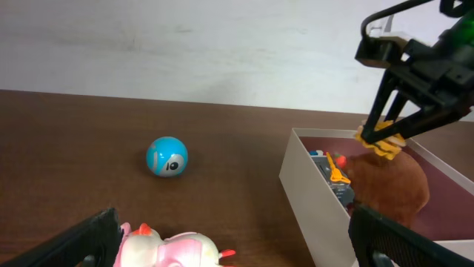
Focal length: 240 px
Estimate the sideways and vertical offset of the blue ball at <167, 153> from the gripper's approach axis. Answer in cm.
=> left 9.7 cm, then down 9.7 cm
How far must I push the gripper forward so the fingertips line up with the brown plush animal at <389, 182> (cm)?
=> 18.4 cm
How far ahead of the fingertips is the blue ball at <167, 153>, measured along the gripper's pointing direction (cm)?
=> 21.6 cm
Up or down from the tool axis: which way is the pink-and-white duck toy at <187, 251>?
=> down
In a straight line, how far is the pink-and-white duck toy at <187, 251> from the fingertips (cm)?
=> 14.0 cm
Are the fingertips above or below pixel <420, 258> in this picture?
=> above
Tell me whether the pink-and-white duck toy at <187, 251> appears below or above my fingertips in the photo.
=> below
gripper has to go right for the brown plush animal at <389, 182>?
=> yes
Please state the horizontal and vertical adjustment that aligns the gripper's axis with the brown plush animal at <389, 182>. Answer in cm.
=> right 20.0 cm, then down 12.4 cm
